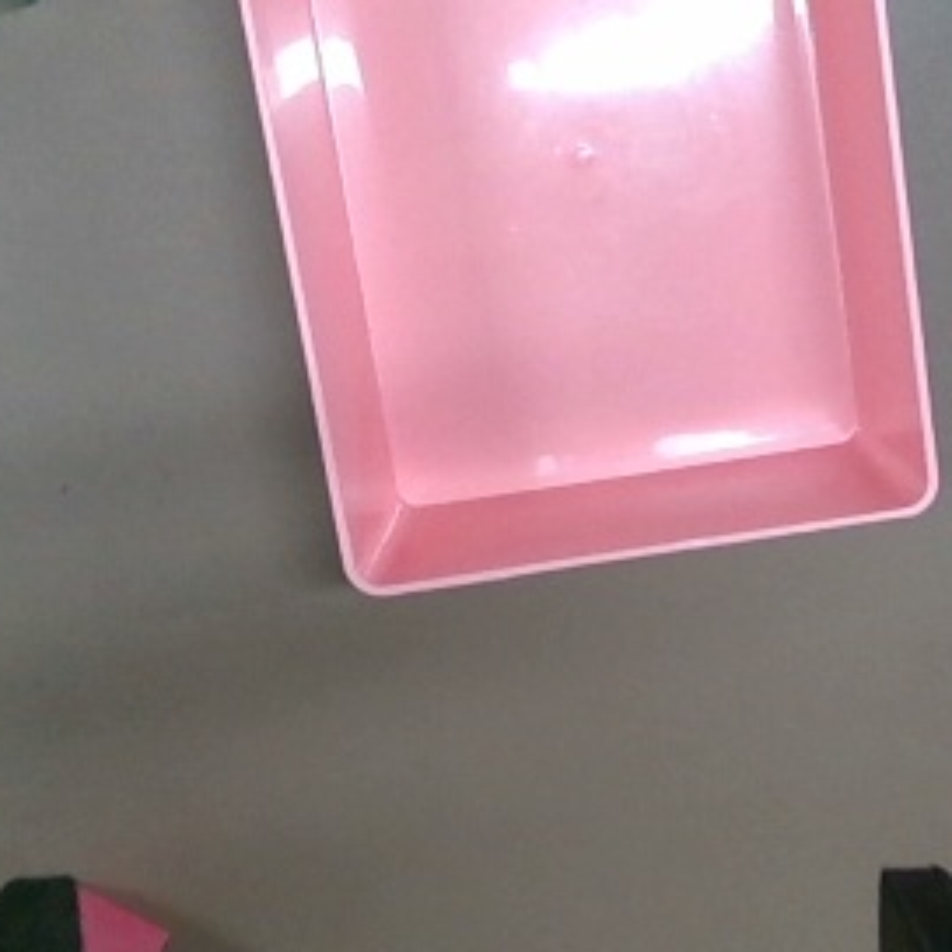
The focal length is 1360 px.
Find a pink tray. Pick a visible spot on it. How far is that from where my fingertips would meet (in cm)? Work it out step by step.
Where the fingertips would meet: pixel (482, 890), depth: about 16.4 cm
Pink tray: pixel (901, 376), depth: about 55.5 cm
Forward = object depth - fingertip depth = 55.5 - 16.4 = 39.1 cm
Right of the fingertips: about 14.6 cm
Down from the fingertips: about -6.9 cm
Distance = sqrt(forward^2 + right^2 + down^2) = sqrt(39.1^2 + 14.6^2 + (-6.9)^2) = 42.3 cm
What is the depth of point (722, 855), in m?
0.672
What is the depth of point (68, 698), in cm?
65.8
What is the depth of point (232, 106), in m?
0.609
